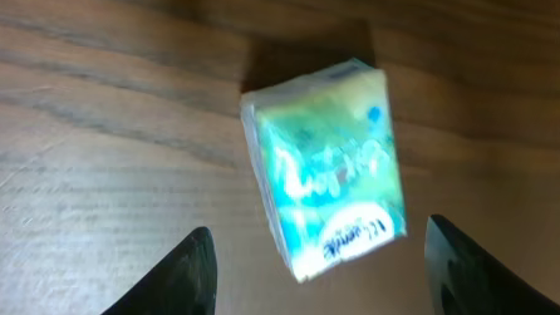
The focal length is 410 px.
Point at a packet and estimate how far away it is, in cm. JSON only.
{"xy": [318, 118], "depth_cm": 14.2}
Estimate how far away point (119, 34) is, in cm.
14.0
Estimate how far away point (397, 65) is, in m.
0.18
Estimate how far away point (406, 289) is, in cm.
21.7
